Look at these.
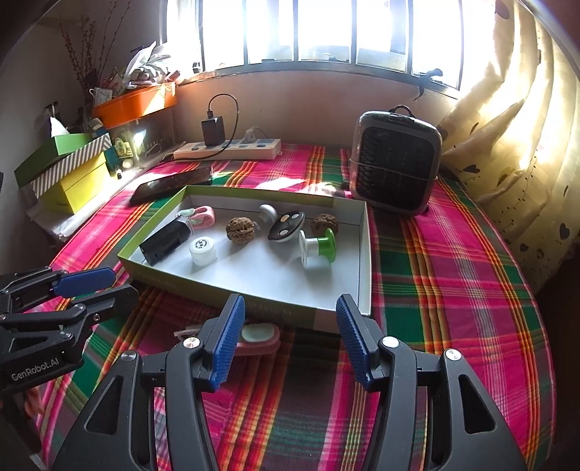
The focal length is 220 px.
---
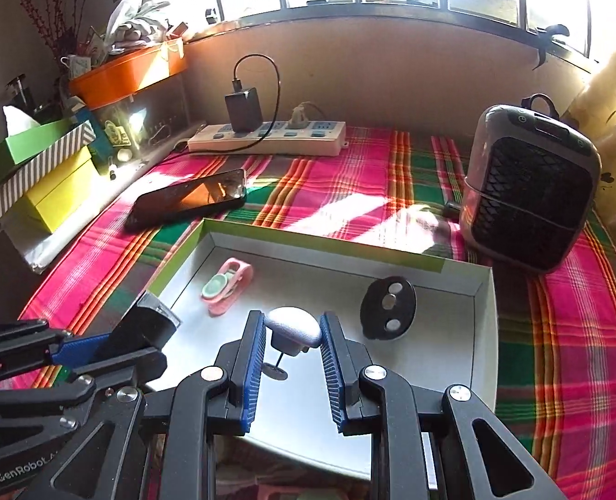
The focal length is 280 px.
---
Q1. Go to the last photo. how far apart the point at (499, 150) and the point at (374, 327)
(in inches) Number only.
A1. 6.1

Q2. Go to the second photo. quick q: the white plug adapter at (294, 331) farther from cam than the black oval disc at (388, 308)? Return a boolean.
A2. False

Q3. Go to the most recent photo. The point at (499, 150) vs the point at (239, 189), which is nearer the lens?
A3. point at (499, 150)

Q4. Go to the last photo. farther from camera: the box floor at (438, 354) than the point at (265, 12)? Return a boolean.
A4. False

